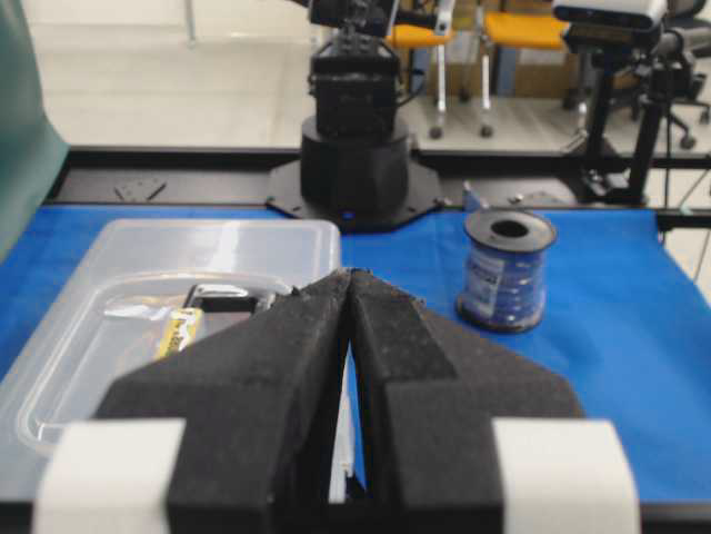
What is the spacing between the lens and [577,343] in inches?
4.49

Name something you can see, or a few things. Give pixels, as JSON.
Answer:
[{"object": "box", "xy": [144, 277]}]

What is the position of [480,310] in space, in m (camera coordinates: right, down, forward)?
(0.115, 0.041, 0.593)

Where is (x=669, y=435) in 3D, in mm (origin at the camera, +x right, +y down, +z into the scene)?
(40, 21, 87)

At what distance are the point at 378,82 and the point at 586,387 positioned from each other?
631 mm

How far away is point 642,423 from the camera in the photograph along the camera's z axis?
0.09 m

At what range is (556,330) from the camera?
12.3 cm

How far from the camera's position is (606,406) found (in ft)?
0.34

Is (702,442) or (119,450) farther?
(702,442)

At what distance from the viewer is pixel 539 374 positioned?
0.226 feet

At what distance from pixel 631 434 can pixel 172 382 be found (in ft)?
0.21

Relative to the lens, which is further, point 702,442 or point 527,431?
point 702,442

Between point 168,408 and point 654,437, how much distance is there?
0.06m

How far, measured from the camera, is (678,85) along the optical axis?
0.74 meters

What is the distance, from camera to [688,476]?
0.288 feet

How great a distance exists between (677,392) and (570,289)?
0.59 meters

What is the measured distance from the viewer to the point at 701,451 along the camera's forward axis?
87mm
